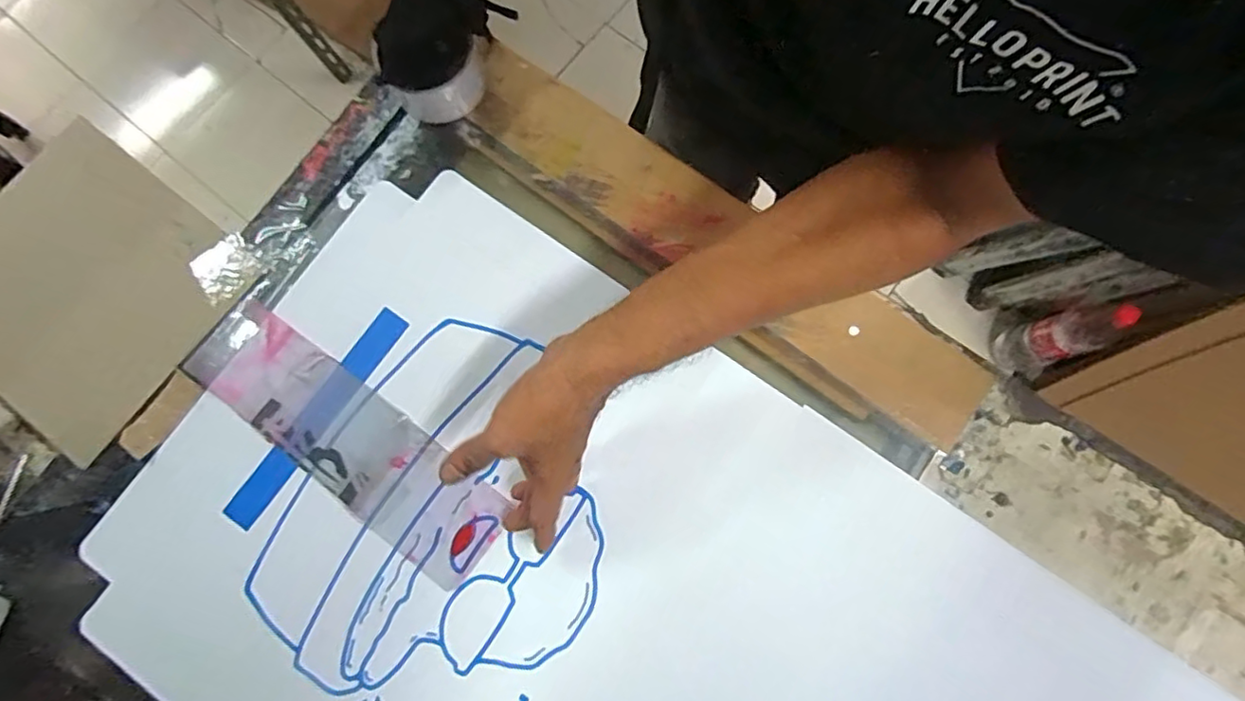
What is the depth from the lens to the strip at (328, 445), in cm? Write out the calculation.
Opposite edges: (216, 329), (485, 552)
Real size parallel to the image plane ~ 27.9 cm
Size in pixels = sqrt((485 - 216)**2 + (552 - 329)**2) = 349 px
Focal length ~ 600 px
Distance from the camera = focal length * real size / size in pixels = 600 * 27.9 / 349 = 48.0 cm
